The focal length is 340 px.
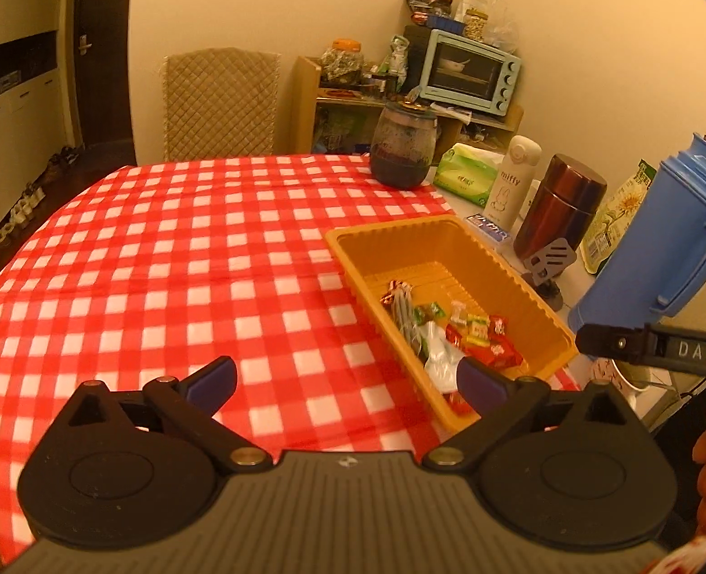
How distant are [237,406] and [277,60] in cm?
116.4

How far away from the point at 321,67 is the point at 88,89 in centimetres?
248.7

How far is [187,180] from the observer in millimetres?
565

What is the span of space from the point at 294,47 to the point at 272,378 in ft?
4.404

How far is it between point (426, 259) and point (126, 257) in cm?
43.7

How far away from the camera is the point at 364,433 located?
0.293 metres

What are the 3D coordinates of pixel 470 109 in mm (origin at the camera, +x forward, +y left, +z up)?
(1231, -505, 746)

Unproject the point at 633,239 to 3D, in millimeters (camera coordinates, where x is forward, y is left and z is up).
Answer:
(331, -374, 59)

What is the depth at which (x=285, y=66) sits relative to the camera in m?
1.166

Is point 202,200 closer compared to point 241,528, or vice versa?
point 241,528

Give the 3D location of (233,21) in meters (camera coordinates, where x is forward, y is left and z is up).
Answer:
(0.969, 0.471, 1.046)

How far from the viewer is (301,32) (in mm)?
1079

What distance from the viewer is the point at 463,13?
3.237 ft

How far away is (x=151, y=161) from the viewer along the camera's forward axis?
1261 millimetres

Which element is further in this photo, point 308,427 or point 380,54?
point 380,54

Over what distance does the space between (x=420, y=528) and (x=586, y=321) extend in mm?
498

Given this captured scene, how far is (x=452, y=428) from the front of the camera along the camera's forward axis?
0.799 ft

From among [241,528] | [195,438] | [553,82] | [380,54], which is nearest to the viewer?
[241,528]

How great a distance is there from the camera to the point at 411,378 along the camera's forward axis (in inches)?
13.24

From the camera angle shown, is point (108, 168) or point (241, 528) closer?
point (241, 528)

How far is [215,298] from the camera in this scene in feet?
1.237

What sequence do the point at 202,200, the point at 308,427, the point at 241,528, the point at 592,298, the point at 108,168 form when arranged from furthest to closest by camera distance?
the point at 108,168, the point at 202,200, the point at 592,298, the point at 308,427, the point at 241,528

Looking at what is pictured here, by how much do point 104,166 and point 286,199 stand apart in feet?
8.238
